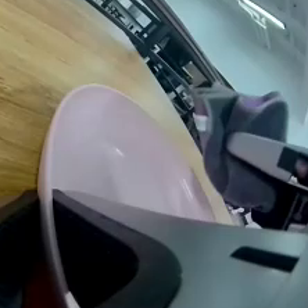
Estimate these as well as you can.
<question>Find the distance between pixel x=54, y=3 and pixel x=118, y=14. (in cm)</question>
<answer>338.1 cm</answer>
<question>closer to camera: pixel x=35, y=94 or pixel x=66, y=67?</question>
<answer>pixel x=35, y=94</answer>
<question>Compute the depth of pixel x=149, y=154 in camera coordinates. (in cm)</question>
<answer>24.9 cm</answer>
